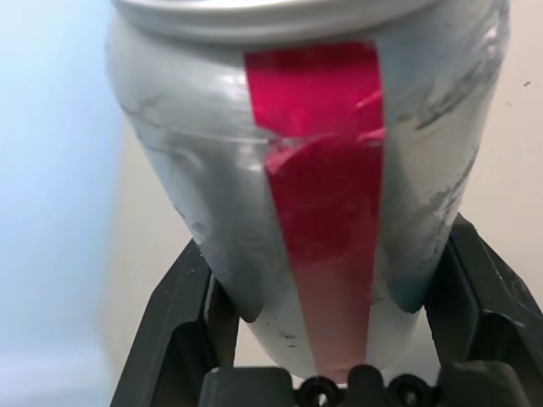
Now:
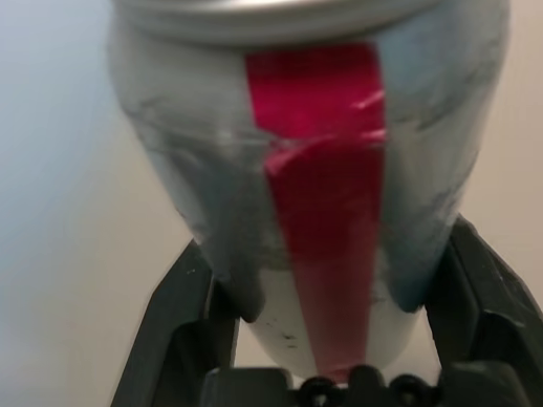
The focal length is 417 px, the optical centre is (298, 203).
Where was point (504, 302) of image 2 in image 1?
on the gripper
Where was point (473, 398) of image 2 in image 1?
on the gripper
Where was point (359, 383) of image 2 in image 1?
on the gripper
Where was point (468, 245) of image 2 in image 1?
on the gripper
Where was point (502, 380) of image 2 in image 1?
on the gripper
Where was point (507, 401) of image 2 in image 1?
on the gripper
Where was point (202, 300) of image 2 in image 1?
on the gripper
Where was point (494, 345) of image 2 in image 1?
on the gripper
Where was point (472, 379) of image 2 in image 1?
on the gripper
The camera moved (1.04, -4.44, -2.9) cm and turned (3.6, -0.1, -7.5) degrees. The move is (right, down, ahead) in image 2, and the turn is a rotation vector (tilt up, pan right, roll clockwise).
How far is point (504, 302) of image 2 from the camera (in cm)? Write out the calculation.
Match in image 1: it moves with the camera, so can't triangulate
Depth by eye: about 8.2 cm
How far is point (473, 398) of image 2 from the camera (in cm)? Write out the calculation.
Match in image 1: it moves with the camera, so can't triangulate
Depth by eye: about 6.1 cm
